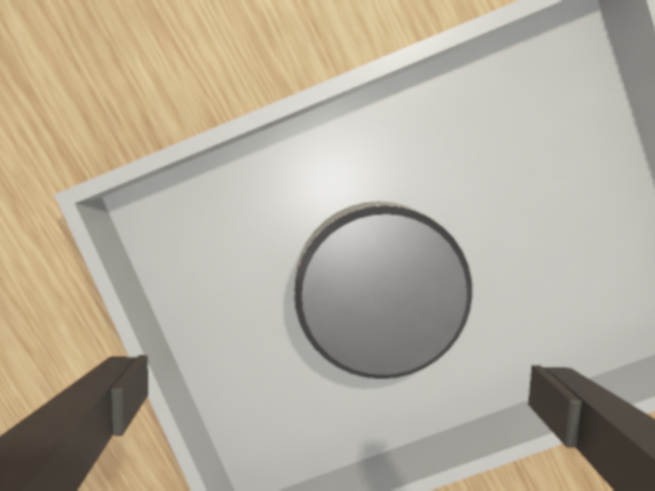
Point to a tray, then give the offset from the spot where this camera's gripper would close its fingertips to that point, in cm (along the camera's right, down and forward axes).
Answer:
[532, 209], offset (10.3, -5.1, 16.4)

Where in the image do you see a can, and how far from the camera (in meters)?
(382, 289), 0.273 meters

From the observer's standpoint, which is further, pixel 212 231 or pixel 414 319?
pixel 212 231

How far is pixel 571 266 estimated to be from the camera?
12.22 inches

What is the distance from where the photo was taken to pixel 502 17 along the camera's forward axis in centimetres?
25.5

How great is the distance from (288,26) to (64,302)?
0.188 m

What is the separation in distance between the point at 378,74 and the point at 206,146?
0.272 ft

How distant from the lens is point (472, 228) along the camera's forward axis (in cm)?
30.5

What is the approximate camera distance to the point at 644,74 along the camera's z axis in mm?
277

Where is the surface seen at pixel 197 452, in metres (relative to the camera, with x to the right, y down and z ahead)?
(-0.067, 0.105, 0.292)

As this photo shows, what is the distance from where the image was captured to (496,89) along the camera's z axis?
29.5 centimetres

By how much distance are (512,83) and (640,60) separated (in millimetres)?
56

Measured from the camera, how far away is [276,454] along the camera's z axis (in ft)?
1.055

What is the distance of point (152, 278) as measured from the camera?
30.4 cm

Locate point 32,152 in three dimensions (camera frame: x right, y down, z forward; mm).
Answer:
(-155, -49, 294)

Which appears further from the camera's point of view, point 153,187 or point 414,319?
point 153,187

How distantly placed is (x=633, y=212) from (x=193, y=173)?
22.8cm

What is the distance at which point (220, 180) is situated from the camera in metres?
0.297
